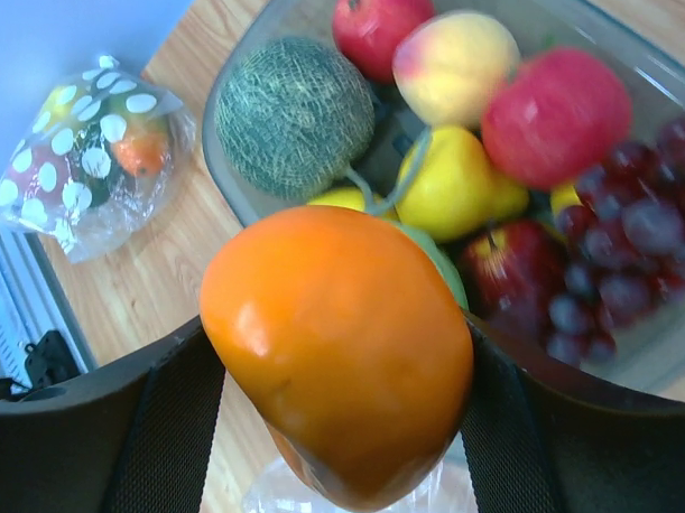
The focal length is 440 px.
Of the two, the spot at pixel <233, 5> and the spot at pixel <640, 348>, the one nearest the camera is the spot at pixel <640, 348>.
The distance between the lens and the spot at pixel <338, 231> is ten centimetres.
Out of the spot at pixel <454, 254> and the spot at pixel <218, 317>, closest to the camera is the spot at pixel <218, 317>.
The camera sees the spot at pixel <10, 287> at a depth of fifty-nine centimetres.
